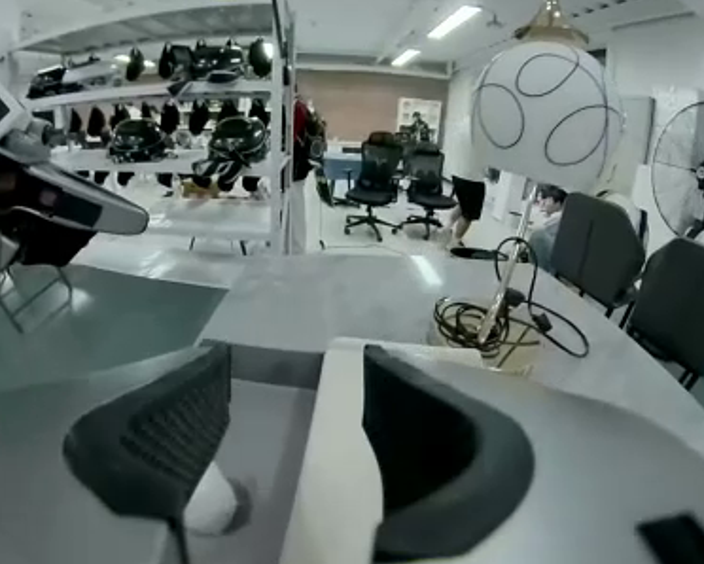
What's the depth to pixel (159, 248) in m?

2.07 metres.

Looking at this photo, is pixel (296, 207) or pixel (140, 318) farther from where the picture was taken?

Pixel (296, 207).

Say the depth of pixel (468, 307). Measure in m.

0.40 metres.

